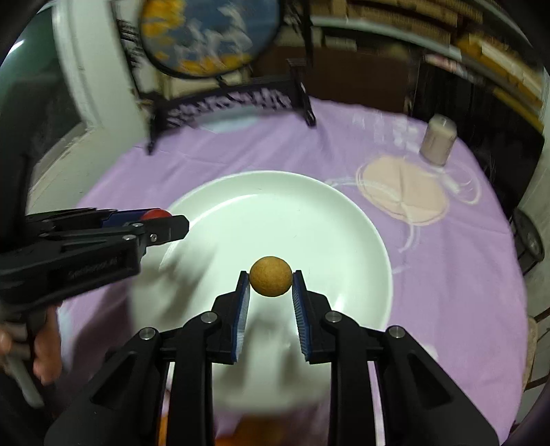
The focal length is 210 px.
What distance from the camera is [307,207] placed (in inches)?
9.70

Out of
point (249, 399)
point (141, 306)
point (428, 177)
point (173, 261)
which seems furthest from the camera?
point (428, 177)

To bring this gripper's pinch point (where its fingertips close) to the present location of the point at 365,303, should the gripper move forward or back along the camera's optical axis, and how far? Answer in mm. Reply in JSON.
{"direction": "forward", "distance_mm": 39}

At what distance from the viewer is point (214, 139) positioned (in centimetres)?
40.8

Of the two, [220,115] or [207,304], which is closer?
[207,304]

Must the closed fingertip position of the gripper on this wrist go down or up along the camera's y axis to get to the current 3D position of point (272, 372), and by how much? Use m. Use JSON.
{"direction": "down", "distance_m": 0.088}

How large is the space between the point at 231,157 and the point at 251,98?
7.33 inches

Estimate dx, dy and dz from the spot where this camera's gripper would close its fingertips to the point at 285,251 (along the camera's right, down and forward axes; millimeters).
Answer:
(12, -7, 93)

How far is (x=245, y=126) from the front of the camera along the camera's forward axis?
43.5 cm

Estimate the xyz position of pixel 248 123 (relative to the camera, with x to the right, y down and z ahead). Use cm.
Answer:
(-5.6, -23.1, 44.5)

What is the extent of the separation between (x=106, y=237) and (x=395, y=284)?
0.801 feet

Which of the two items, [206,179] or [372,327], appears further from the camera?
[206,179]

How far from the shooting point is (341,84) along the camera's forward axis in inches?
33.14

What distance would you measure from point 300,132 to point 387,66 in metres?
0.797

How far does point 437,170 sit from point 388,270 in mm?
290

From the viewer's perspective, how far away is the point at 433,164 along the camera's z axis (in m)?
0.317

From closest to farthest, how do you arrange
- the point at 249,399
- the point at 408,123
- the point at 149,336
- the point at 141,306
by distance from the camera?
the point at 149,336, the point at 249,399, the point at 141,306, the point at 408,123

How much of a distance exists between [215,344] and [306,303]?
43 mm

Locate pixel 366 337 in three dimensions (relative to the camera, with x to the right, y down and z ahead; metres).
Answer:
(0.036, 0.044, 0.067)

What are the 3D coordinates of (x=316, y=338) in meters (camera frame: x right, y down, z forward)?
(0.016, 0.041, 0.066)

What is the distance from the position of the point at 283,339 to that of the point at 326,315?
0.112m

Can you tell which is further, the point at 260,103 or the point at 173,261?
the point at 260,103

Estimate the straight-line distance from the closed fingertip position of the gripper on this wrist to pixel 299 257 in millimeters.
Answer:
91

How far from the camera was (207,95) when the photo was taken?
395mm

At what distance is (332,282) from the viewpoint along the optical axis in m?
0.195

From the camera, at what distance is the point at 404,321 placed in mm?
164

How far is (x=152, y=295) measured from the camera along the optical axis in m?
0.184
